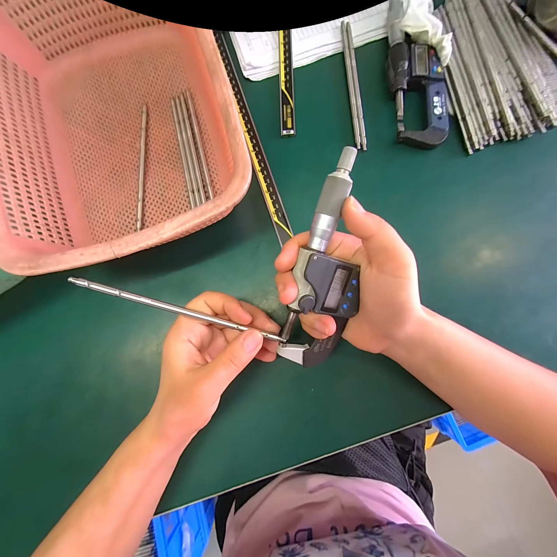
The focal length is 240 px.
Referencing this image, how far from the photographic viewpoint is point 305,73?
28.0 centimetres

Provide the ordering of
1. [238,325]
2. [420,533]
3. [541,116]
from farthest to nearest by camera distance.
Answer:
[541,116]
[420,533]
[238,325]

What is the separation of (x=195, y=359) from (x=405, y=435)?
390mm

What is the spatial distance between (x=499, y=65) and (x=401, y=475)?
1.594ft

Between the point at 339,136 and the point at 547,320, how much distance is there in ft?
0.91

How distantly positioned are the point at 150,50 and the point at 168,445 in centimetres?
40.5

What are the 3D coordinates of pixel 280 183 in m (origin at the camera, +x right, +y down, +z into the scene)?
(0.002, -0.102, 0.261)

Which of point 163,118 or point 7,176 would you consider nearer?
point 7,176

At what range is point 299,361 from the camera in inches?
7.73

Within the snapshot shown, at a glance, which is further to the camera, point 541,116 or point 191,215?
point 541,116

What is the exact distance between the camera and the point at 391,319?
0.16m

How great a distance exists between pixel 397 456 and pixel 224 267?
0.38m

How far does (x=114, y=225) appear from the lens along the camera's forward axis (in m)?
0.26

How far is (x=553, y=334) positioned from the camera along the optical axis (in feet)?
0.75

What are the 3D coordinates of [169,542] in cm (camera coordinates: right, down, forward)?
(-28.0, 67.5, 61.9)

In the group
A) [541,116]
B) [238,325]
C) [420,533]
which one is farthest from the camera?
[541,116]

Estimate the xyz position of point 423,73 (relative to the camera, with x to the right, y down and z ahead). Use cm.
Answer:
(15.1, -21.4, 25.3)

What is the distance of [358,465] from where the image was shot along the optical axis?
0.977 ft

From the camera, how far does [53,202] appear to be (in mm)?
248

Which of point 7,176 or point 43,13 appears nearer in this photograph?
point 7,176

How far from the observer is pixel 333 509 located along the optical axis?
259mm

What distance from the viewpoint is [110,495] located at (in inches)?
6.79

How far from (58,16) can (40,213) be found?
212mm
